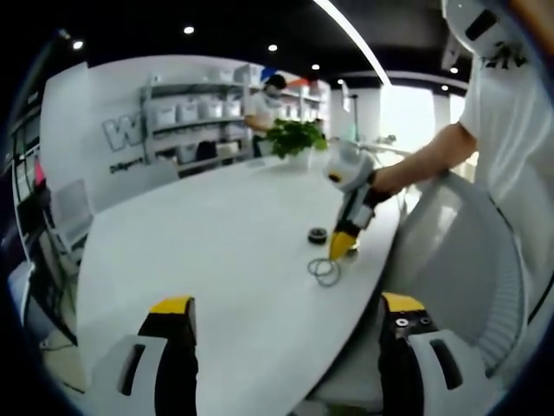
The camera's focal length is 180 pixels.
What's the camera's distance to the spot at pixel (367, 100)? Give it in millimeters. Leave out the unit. 4350
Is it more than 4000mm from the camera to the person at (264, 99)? No
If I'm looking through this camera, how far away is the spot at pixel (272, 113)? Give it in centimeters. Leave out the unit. 168.2
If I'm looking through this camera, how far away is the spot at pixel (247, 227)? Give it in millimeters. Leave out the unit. 459
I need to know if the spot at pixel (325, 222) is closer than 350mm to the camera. No
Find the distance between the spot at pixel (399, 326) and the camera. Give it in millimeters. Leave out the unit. 63
